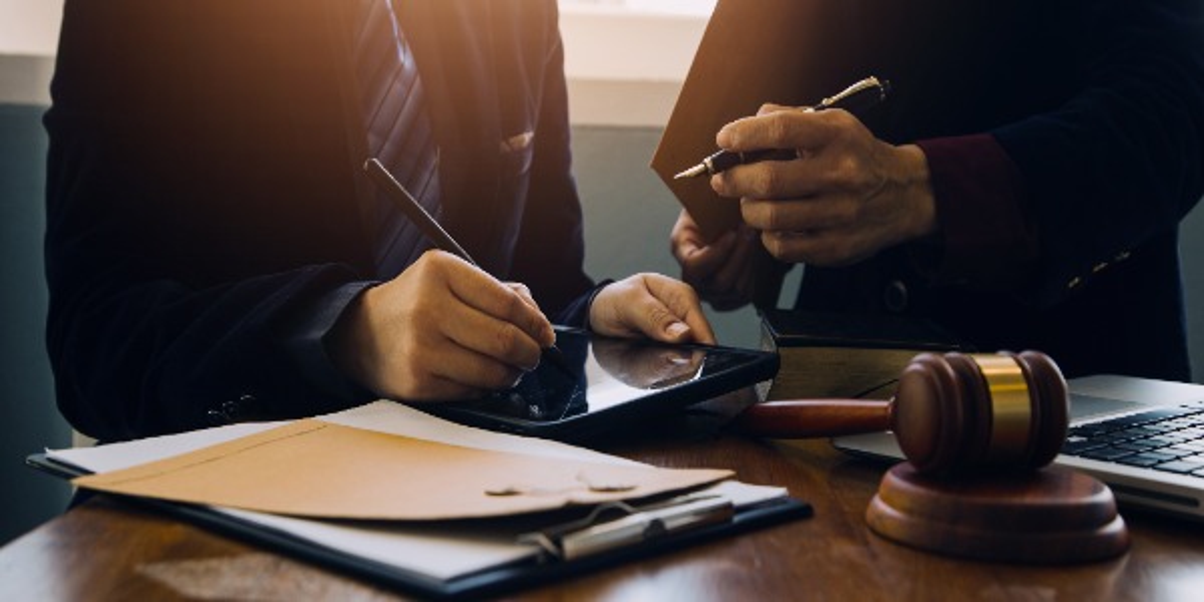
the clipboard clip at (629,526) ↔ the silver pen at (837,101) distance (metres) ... 0.503
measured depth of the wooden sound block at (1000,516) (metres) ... 0.720
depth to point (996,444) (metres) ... 0.738
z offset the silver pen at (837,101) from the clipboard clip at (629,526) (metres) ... 0.434
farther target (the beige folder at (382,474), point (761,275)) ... point (761,275)
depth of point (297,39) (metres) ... 1.192
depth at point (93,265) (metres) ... 1.065
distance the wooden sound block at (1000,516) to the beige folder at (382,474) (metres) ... 0.256
